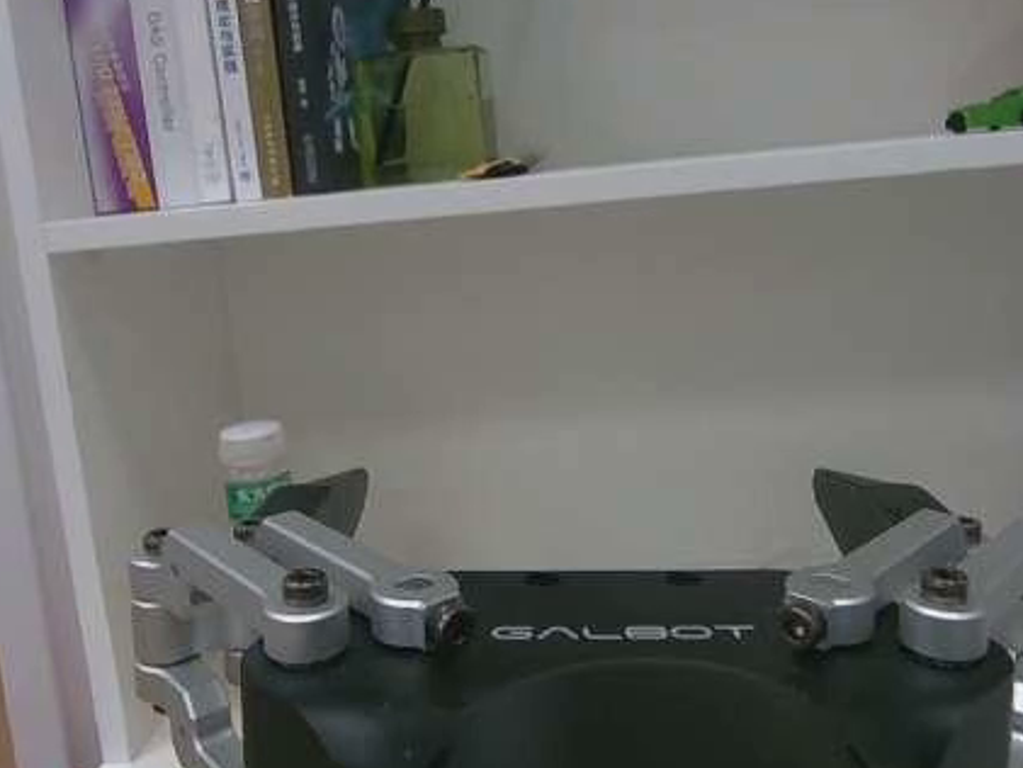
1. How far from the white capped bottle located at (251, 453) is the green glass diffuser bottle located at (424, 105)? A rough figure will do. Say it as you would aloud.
Two hundred fifty-four millimetres.
